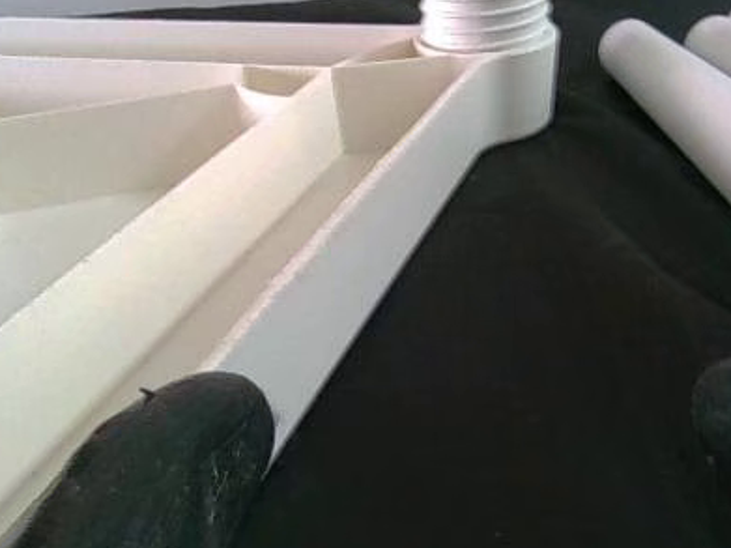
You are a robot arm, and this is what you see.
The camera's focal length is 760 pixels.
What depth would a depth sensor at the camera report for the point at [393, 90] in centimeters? 29.4
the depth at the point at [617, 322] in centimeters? 20.9
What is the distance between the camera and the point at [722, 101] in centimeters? 26.8
